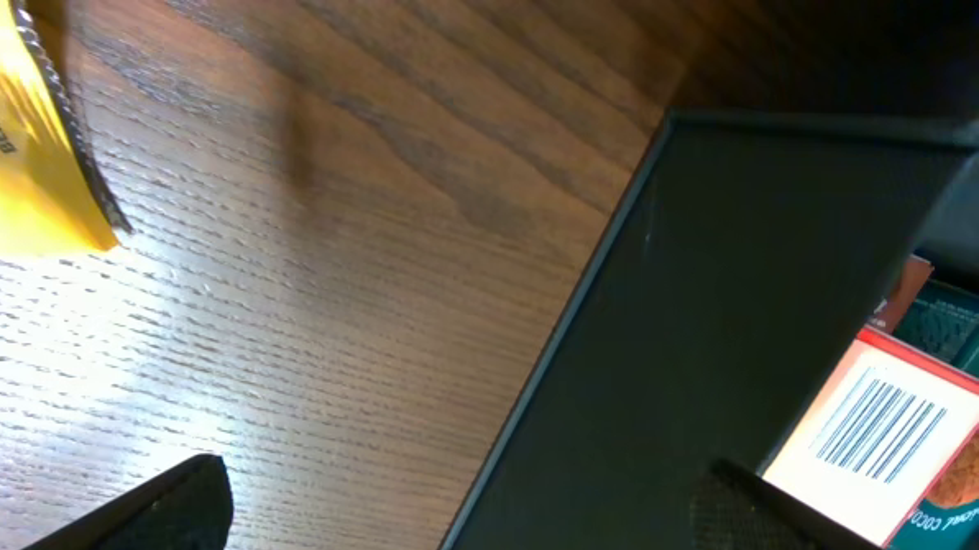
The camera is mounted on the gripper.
To reach the yellow packet, the hand has to go left.
Viewed through the wrist-mounted camera, the yellow packet is displaced vertically from the gripper's boresight by 4.1 cm up.
Measured along the approach axis, the fingertips are short of the yellow packet by 3.6 cm.
